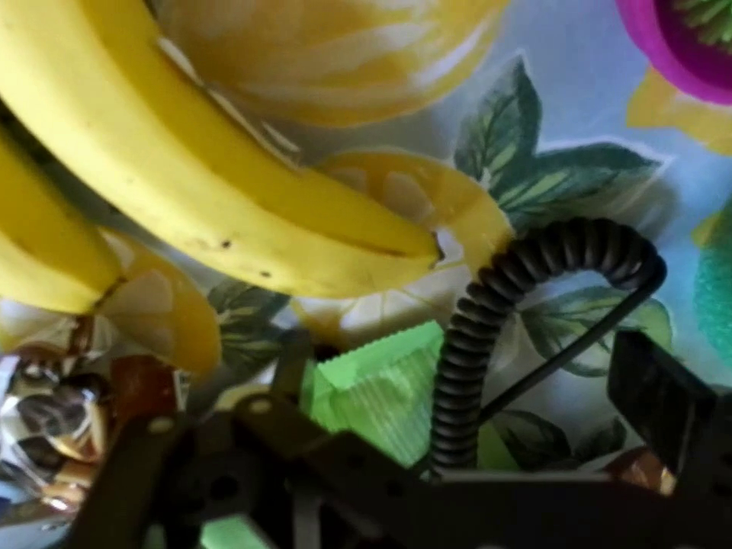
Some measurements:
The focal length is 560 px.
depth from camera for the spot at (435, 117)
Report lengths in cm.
15.0 centimeters

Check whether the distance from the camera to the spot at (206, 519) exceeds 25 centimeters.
No

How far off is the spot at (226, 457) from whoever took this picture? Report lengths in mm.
112 millimeters

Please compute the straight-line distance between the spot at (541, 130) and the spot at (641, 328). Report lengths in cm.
7.8 centimeters

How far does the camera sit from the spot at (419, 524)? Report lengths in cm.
7.4 centimeters

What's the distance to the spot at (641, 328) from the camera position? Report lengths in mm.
184 millimeters

